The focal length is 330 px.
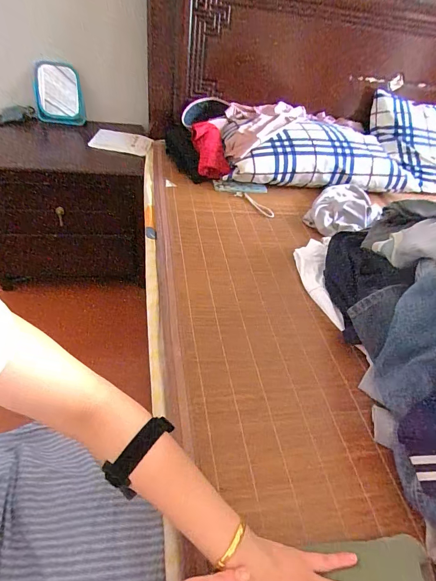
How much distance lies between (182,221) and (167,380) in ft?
1.503

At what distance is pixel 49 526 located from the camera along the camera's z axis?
404mm

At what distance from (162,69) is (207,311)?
1333mm

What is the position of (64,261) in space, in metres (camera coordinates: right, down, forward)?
(-0.543, -0.101, 1.183)

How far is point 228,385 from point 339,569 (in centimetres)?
25.8

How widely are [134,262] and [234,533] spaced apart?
1007mm

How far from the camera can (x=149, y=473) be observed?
1.198 feet

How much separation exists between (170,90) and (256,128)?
61.5 centimetres

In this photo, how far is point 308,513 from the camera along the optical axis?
427mm

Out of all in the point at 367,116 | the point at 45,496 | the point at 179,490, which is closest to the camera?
the point at 179,490

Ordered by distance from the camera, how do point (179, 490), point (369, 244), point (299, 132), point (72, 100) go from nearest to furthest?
1. point (179, 490)
2. point (369, 244)
3. point (299, 132)
4. point (72, 100)

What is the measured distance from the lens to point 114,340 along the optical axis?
48.98 inches

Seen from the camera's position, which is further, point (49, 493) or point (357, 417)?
point (357, 417)

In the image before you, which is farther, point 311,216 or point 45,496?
point 311,216

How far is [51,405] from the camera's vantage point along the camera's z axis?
326 mm

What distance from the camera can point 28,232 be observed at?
1.103 m

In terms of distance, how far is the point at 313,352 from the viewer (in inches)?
24.33

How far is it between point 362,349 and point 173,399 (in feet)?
1.162

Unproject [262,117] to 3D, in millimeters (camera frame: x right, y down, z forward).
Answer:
(145, -563, 1085)

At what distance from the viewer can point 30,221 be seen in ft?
3.563

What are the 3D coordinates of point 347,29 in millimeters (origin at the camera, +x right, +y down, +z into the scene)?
(394, -792, 1013)

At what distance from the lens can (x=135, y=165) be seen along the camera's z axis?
1058 mm

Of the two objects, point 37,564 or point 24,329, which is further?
point 37,564
